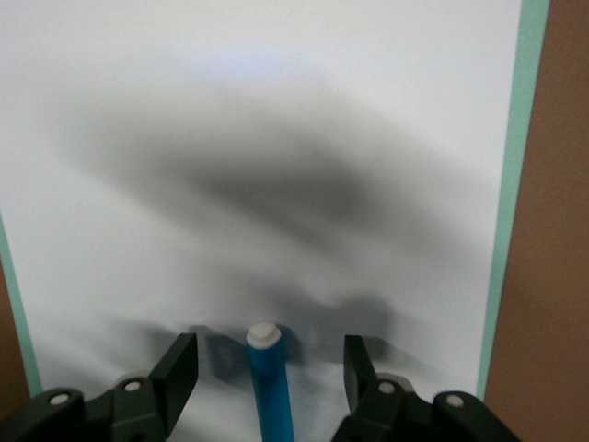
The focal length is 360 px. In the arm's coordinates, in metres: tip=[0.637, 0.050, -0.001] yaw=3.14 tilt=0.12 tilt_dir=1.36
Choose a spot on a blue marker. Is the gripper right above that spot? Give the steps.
Blue marker: pixel (271, 388)
Spot straight below the gripper: (273, 352)
Gap right in the image: about 0.000 m
Gap up in the image: about -0.009 m
Image right, in the arm's axes = (cos(yaw), sin(yaw)) = (cos(3.14), sin(3.14)) = (-1.000, 0.002)
Image up, in the arm's axes = (-sin(yaw), cos(yaw)) = (-0.002, -1.000)
Move = gap right * image right + gap up * image up = 0.000 * (-1.000, 0.002) + (-0.009) * (-0.002, -1.000) = (0.000, 0.009) m
Goal = tip + move = (0.637, 0.050) + (0.000, 0.009) = (0.637, 0.059) m
Length of the move = sqrt(0.000^2 + 0.009^2) = 0.009 m
Lined up (within 0.02 m)? 0.009 < 0.02, so yes
